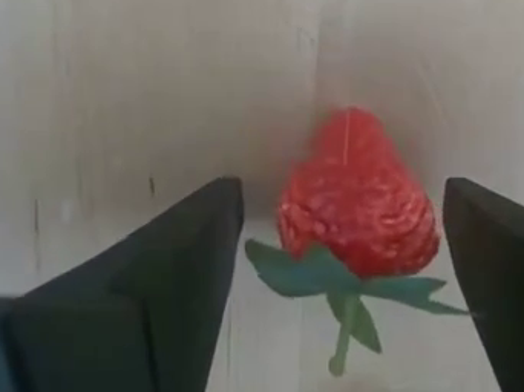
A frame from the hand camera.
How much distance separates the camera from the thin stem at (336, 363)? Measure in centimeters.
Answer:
12
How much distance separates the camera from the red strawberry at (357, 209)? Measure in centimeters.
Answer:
9
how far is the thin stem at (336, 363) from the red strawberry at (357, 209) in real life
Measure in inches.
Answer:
2
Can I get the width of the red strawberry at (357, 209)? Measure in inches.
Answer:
1
